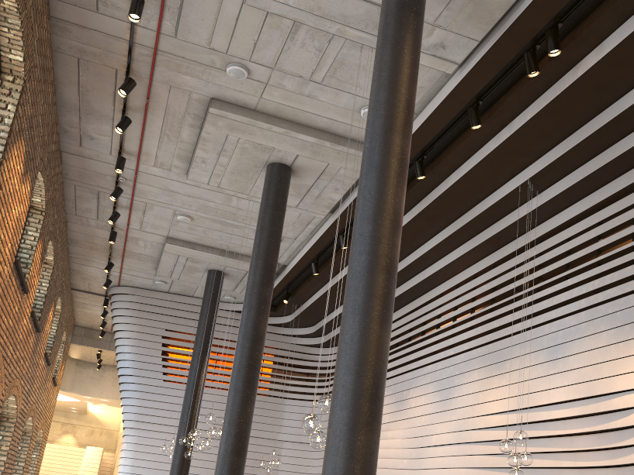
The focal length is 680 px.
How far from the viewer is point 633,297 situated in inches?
285

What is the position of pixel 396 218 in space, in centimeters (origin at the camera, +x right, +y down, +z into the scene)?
(59, -14, 518)

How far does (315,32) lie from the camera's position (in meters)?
7.61

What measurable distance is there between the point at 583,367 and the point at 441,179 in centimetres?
335

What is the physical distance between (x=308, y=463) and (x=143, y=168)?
8.64 m

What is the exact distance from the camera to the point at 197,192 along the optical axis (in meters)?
11.7

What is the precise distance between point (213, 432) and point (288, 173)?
3.99 meters

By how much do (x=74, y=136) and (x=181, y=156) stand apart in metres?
1.58

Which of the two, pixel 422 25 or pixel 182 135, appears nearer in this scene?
pixel 422 25

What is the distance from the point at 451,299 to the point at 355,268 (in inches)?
275

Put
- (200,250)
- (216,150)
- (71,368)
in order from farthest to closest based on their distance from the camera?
(71,368), (200,250), (216,150)

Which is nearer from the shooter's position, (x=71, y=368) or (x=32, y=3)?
(x=32, y=3)

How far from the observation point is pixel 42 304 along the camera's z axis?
42.7ft

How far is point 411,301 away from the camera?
43.2 ft

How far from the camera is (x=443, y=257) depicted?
11.4 meters

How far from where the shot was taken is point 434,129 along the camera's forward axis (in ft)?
28.3

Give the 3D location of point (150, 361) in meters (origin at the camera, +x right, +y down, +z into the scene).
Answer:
(-4.15, 3.10, 16.91)

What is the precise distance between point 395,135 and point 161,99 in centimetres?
475

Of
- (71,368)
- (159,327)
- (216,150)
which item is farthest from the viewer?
(71,368)

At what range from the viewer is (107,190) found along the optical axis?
12104mm

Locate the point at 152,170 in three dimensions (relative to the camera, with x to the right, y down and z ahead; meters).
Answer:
(-2.63, -1.05, 11.17)

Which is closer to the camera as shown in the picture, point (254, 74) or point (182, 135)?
point (254, 74)

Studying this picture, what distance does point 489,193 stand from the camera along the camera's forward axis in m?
9.54
